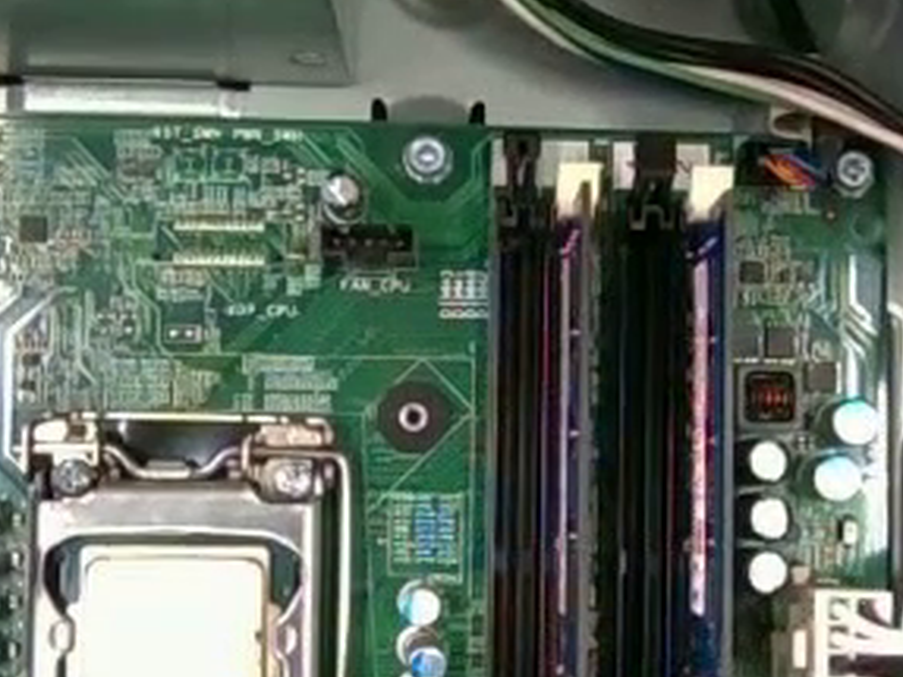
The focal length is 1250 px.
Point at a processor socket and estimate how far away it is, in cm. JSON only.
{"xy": [174, 647], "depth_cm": 19.9}
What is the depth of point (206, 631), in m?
0.199
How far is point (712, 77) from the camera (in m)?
0.207
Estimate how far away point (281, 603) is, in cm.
20.1
